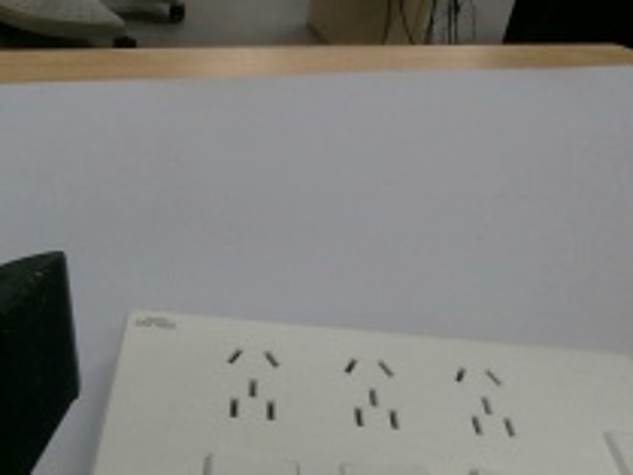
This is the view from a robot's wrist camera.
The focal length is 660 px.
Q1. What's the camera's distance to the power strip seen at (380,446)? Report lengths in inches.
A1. 8.8 inches.

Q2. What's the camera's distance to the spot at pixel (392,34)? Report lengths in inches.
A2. 70.9 inches.

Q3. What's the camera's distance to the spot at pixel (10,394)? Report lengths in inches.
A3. 3.1 inches.

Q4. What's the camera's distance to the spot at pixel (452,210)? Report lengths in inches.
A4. 15.6 inches.

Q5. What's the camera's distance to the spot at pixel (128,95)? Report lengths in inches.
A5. 17.1 inches.

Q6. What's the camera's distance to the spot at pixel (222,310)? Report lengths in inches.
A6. 11.7 inches.

